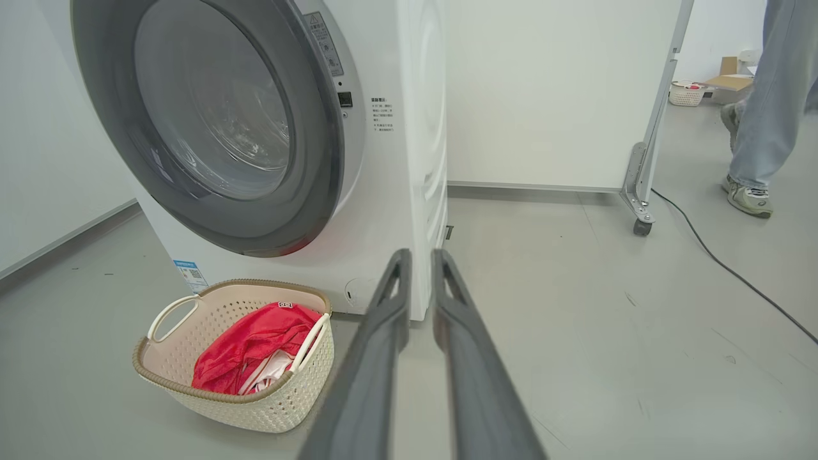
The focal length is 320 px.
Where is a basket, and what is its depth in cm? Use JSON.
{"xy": [268, 411], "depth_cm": 42.2}
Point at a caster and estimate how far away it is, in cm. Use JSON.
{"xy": [640, 225], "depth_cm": 85.8}
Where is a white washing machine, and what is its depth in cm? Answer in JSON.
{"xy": [268, 99], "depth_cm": 48.5}
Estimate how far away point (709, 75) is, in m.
2.224
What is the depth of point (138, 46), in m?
0.451
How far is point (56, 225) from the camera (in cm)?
93.0
